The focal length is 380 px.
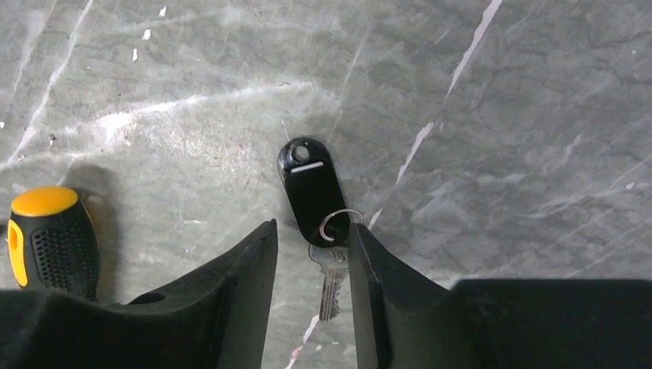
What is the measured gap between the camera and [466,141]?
14.3cm

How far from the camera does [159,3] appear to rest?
130 mm

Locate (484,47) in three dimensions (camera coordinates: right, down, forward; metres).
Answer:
(0.055, -0.048, 0.129)

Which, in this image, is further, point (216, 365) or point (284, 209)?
point (284, 209)

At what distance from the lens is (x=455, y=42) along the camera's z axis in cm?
13.0

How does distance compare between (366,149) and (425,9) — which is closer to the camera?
(425,9)

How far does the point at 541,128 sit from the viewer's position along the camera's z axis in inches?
5.49

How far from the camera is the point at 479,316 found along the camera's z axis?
3.2cm

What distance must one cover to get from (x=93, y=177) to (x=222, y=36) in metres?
0.083

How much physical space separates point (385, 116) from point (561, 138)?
6.7 cm

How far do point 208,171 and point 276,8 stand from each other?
0.069m

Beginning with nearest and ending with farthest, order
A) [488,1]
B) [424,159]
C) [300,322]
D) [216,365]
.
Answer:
1. [216,365]
2. [488,1]
3. [424,159]
4. [300,322]

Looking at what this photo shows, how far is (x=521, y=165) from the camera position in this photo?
0.145 meters

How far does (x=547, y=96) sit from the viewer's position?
0.442 ft

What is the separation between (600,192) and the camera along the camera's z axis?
0.485 ft

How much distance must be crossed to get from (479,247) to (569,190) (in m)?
0.042

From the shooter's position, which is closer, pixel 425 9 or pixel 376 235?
pixel 425 9

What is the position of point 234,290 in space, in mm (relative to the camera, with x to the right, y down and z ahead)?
(-20, 23, 80)

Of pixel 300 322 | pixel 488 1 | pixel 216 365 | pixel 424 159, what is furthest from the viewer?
pixel 300 322

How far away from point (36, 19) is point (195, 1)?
0.197 ft

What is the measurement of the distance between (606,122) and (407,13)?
0.279ft

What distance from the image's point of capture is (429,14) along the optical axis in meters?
0.127

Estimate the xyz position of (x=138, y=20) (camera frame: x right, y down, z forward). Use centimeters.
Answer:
(-6.7, -5.9, 13.3)
